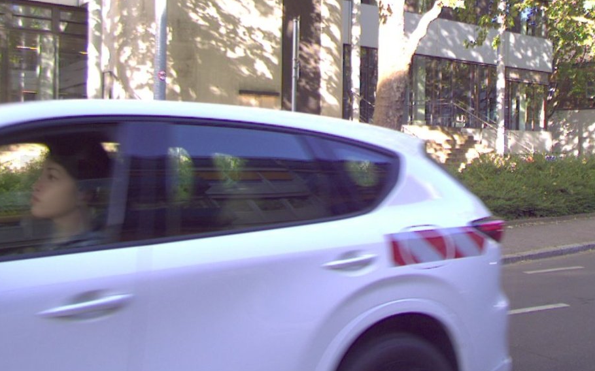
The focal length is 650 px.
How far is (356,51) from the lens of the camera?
2116cm

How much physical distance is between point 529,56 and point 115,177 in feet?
107

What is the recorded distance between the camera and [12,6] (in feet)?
78.3

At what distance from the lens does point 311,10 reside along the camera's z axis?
1904 cm

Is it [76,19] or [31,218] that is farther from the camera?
[76,19]

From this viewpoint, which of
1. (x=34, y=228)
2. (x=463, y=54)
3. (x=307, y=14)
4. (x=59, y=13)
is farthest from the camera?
(x=463, y=54)

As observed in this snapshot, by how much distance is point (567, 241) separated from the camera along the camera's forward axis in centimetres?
1033

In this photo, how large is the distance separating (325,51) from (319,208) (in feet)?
54.5

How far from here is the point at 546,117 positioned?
1603 inches

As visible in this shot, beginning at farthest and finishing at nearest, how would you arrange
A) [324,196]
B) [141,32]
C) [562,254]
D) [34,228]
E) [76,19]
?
[76,19] → [141,32] → [562,254] → [34,228] → [324,196]

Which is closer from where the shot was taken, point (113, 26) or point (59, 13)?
point (113, 26)

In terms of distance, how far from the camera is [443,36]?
28534mm

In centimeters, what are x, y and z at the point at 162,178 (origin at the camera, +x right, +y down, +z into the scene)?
(-51, -3, 261)

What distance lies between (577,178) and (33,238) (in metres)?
13.1

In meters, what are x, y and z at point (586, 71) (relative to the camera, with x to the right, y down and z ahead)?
(18.22, -6.92, 38.76)

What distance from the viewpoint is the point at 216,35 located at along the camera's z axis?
688 inches

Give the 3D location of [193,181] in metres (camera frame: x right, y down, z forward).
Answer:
(-0.38, -0.02, 2.50)

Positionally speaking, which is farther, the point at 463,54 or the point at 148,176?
the point at 463,54

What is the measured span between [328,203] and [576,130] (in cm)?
4293

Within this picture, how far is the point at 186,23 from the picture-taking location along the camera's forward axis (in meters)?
17.0

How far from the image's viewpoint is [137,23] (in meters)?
17.0

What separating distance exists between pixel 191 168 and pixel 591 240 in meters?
9.69

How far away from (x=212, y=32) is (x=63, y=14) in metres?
9.93
